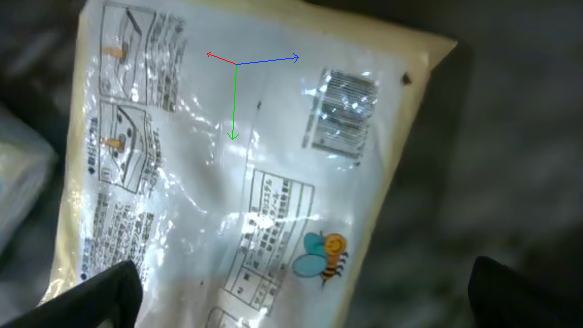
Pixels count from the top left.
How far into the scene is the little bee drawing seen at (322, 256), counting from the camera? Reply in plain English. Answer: That's 9.9 cm.
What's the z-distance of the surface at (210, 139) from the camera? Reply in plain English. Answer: I'd say 10.6 cm.
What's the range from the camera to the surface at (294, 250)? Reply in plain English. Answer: I'd say 10.0 cm.
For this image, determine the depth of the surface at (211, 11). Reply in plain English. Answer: The depth is 10.4 cm.
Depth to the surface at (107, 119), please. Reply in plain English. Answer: Roughly 11.5 cm.
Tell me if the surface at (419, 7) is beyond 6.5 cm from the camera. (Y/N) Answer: Y
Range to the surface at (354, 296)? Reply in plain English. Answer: Depth: 14.4 cm.
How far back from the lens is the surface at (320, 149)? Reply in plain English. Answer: Roughly 9.9 cm from the viewpoint.
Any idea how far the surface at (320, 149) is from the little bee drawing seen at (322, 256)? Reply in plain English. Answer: approx 3.2 cm
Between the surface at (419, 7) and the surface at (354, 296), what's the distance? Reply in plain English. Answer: That's roughly 12.2 cm.
